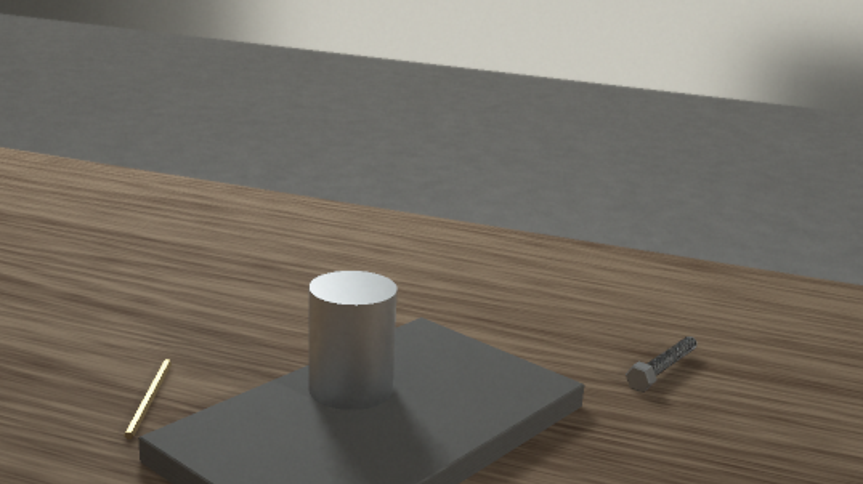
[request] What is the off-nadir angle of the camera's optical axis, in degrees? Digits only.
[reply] 70
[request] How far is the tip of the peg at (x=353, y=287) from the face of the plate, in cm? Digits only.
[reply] 4
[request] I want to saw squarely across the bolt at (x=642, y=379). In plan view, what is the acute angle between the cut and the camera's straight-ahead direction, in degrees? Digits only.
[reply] 50
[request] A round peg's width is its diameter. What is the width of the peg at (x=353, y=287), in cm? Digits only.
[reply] 3
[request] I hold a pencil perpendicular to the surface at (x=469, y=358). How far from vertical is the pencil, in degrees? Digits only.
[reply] 0
